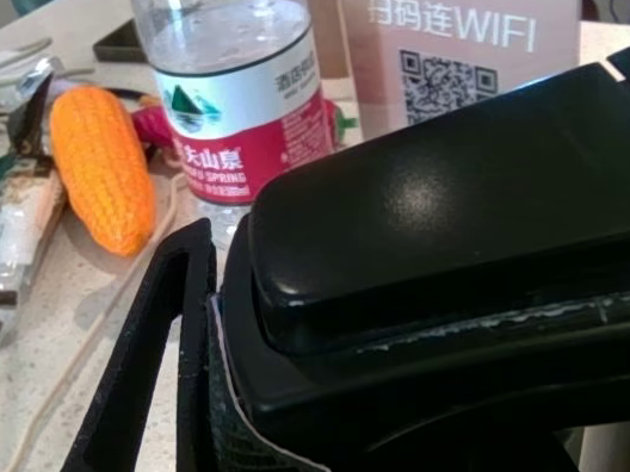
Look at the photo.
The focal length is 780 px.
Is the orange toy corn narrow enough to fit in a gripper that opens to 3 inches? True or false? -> True.
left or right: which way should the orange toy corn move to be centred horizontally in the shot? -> right
